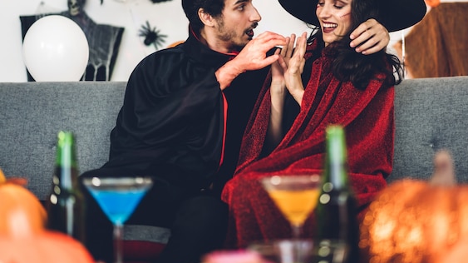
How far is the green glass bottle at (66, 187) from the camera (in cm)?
129.7
